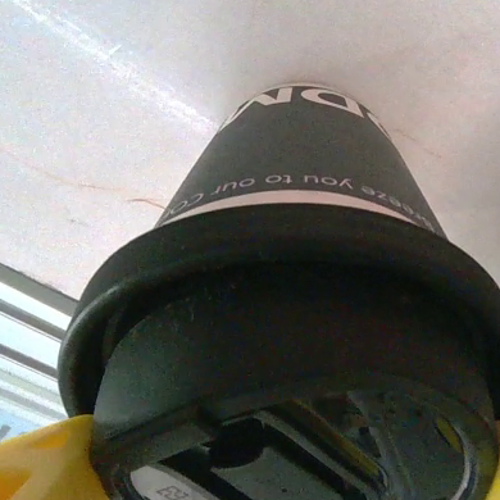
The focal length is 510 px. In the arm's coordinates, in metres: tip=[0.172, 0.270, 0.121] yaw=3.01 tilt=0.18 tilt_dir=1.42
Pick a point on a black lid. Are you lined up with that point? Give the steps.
Black lid: at (294, 468)
Going straight down, the gripper lands at: (298, 443)
Offset right in the image ~ -0.002 m
Offset up in the image ~ 0.005 m (measured parallel to the ground, though from here the point appears below the landing spot)
Image right, in the arm's axes = (cos(yaw), sin(yaw)) = (cos(3.01), sin(3.01)) = (-0.991, 0.131)
Image up, in the arm's axes = (-sin(yaw), cos(yaw)) = (-0.131, -0.991)
Move = offset right * image right + offset up * image up = -0.002 * (-0.991, 0.131) + 0.005 * (-0.131, -0.991) = (0.001, -0.005) m
Goal = tip + move = (0.172, 0.270) + (0.001, -0.005) = (0.173, 0.265) m
Distance to move = sqrt(0.001**2 + (-0.005)**2) = 0.005 m
Lined up (within 0.02 m)? 0.005 < 0.02, so yes
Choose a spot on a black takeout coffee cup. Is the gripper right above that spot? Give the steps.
Black takeout coffee cup: at (307, 173)
Going straight down, the gripper lands at: (298, 443)
Offset right in the image ~ 0.001 m
Offset up in the image ~ 0.041 m
Image right, in the arm's axes = (cos(yaw), sin(yaw)) = (cos(3.01), sin(3.01)) = (-0.991, 0.131)
Image up, in the arm's axes = (-sin(yaw), cos(yaw)) = (-0.131, -0.991)
Move = offset right * image right + offset up * image up = 0.001 * (-0.991, 0.131) + 0.041 * (-0.131, -0.991) = (-0.006, -0.041) m
Goal = tip + move = (0.172, 0.270) + (-0.006, -0.041) = (0.166, 0.229) m
Distance to move = sqrt((-0.006)**2 + (-0.041)**2) = 0.041 m
Lined up (within 0.02 m)? 0.041 >= 0.02, so no
